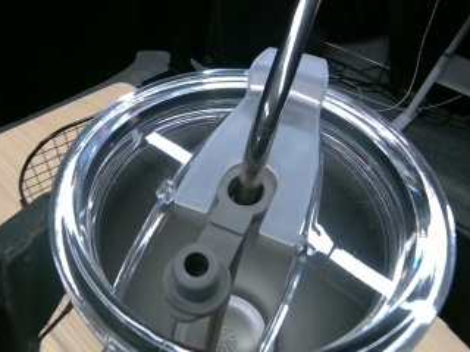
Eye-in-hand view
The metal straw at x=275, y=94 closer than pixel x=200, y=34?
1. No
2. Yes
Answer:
2
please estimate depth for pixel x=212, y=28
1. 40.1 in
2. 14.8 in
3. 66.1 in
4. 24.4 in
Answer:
3
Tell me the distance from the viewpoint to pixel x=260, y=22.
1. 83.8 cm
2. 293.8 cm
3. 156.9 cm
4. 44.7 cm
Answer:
3
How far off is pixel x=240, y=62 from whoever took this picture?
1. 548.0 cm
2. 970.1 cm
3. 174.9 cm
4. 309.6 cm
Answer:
3
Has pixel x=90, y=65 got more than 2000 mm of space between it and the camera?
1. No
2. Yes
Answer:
1
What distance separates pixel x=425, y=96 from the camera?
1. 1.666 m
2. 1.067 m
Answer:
1
